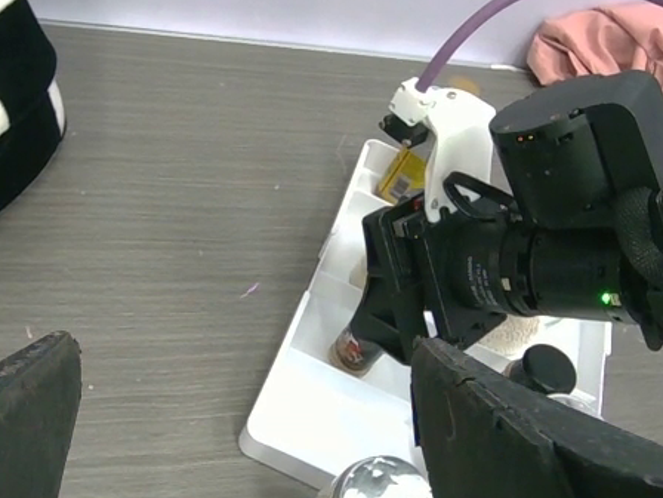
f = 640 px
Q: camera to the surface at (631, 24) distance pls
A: 810 millimeters
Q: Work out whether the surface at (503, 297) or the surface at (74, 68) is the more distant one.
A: the surface at (74, 68)
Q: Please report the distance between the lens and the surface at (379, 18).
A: 787 millimeters
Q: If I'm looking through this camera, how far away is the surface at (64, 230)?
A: 532 millimeters
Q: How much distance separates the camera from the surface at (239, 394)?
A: 500 millimeters
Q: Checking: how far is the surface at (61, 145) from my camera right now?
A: 581 millimeters
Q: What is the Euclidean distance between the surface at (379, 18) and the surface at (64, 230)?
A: 462 millimeters
